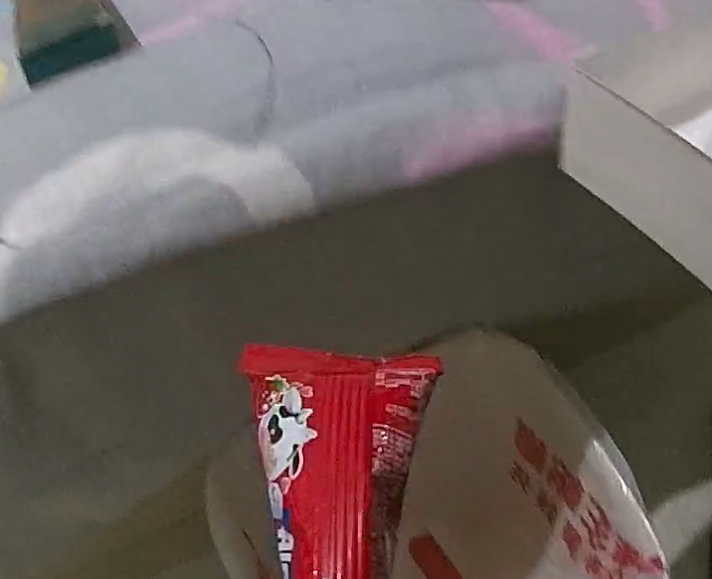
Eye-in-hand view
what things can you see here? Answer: a red packet, a see-through bag with red printing, pale patterned fabric, a whitish panel and a dark thing in the top corner.
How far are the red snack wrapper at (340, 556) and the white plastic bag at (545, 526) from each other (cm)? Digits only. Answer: 38.4
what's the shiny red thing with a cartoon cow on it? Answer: a snack or candy packet
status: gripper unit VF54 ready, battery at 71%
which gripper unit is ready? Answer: VF54
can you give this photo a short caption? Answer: red packet by patterned grey fabric
